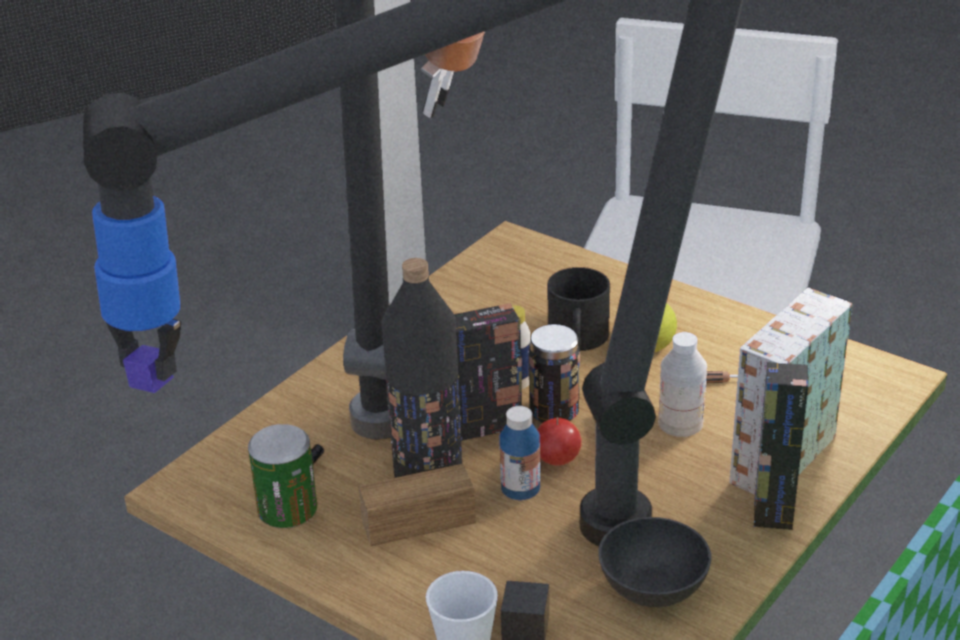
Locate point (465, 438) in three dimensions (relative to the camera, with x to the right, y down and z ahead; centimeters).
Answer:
(-1.9, 15.5, 199.2)

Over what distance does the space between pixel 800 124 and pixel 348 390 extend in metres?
2.662

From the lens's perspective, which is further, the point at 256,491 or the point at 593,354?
the point at 593,354

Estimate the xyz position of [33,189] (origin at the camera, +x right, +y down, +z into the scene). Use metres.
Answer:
(-1.241, -0.363, 4.239)

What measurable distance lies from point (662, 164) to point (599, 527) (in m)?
0.470

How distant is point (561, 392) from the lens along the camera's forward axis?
1978 millimetres

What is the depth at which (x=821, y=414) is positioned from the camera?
1.905 m

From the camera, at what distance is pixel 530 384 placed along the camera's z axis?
1.997 m

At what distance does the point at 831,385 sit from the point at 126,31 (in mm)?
3203

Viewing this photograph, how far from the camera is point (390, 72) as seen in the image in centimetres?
324.9

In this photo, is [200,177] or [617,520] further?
[200,177]

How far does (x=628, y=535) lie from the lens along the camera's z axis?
1782 millimetres

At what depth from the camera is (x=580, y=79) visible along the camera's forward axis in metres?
4.716

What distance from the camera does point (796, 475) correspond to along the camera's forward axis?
1.783 meters

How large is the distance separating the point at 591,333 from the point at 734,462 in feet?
1.114

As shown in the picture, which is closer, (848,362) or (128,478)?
(848,362)

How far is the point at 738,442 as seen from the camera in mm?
1862
